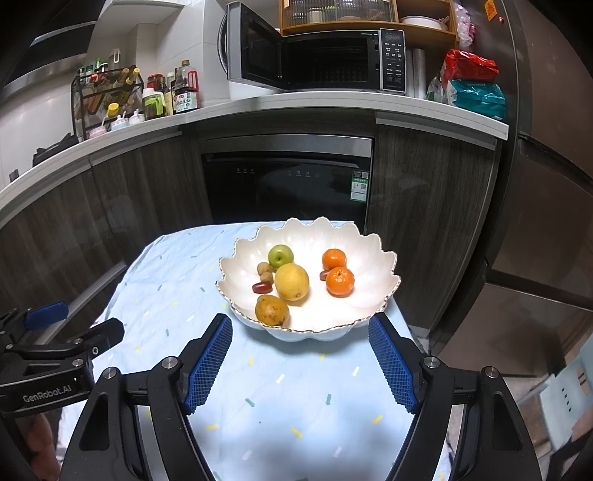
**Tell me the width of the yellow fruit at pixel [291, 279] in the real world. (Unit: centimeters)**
5.2 centimetres

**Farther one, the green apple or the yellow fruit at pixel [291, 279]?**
the green apple

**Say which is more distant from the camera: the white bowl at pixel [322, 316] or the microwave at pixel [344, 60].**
the microwave

